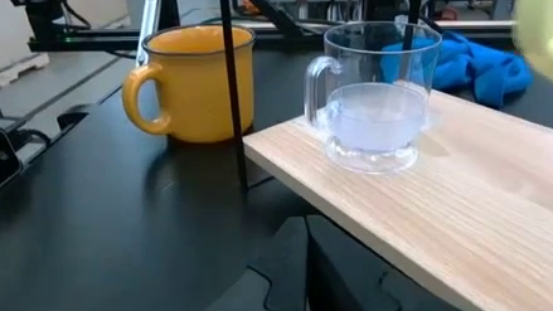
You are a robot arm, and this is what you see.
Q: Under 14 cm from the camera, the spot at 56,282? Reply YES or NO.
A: NO
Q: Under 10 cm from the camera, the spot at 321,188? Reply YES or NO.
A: NO
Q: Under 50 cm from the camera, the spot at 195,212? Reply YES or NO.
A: YES
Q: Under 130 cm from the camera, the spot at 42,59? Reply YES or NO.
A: NO
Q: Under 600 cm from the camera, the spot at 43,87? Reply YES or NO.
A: YES
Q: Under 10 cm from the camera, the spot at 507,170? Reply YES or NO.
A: NO
